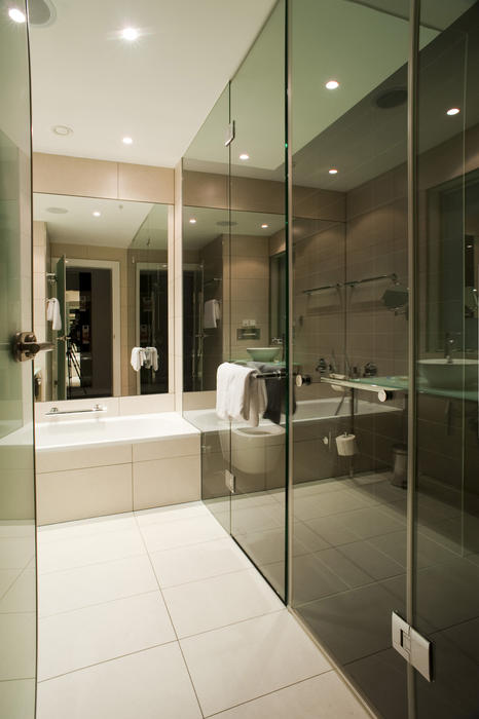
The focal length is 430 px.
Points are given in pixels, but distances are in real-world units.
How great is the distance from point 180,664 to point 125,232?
3.18m

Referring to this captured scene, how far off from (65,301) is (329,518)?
2816 mm

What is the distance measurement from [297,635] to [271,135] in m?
2.21

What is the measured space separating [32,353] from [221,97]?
2235 millimetres

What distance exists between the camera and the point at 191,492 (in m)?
3.19

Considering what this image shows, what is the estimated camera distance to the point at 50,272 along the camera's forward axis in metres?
3.44

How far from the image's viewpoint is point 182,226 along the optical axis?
3506 mm

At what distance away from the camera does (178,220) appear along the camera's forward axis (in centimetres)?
369

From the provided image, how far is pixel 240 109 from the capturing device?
2320 mm

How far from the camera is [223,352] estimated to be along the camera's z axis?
2.63 meters

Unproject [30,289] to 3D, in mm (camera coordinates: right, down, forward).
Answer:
(-612, -206, 1245)

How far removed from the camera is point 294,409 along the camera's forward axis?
190 centimetres

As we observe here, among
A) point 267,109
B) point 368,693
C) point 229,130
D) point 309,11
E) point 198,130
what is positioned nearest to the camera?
point 368,693

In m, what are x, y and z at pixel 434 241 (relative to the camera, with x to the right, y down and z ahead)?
(0.50, -0.30, 1.09)

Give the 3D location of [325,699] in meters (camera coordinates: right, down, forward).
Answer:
(0.29, 1.15, 1.43)

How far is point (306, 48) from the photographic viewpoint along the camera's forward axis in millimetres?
1680

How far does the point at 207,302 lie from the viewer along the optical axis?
2939 millimetres

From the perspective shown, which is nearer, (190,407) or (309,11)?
(309,11)

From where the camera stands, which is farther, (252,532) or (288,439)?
(252,532)

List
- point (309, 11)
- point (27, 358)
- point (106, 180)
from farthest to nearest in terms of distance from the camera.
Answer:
point (106, 180) > point (309, 11) > point (27, 358)

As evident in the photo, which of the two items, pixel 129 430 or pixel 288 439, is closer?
pixel 288 439

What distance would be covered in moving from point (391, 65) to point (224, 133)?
5.03 feet

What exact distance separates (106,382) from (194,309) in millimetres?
1105
